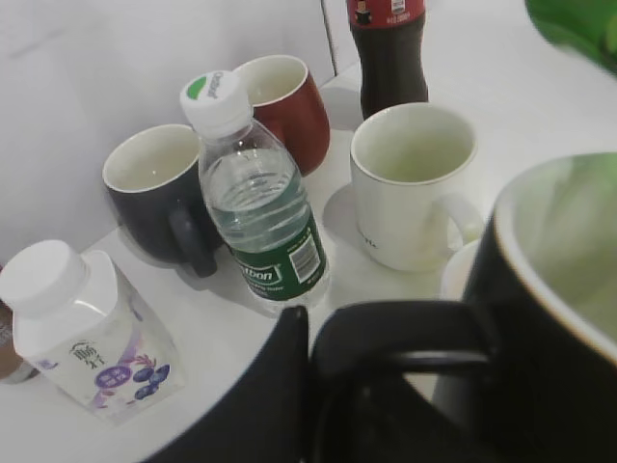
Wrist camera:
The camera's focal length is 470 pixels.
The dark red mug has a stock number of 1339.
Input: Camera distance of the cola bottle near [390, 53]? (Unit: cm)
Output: 38.8
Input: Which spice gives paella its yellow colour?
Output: Saffron
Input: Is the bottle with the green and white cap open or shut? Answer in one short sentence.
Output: It is shut, with its cap on.
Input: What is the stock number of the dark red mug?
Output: 1339
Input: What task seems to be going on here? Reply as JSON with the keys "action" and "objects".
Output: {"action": "picking up or moving", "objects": "mugs"}
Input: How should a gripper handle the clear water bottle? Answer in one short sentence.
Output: Grip it gently around the middle so the thin plastic doesn't get crushed.
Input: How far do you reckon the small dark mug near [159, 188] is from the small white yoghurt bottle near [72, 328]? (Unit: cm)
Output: 11.5
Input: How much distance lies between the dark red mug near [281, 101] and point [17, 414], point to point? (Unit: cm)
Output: 29.3
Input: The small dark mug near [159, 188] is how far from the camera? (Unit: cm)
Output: 32.9
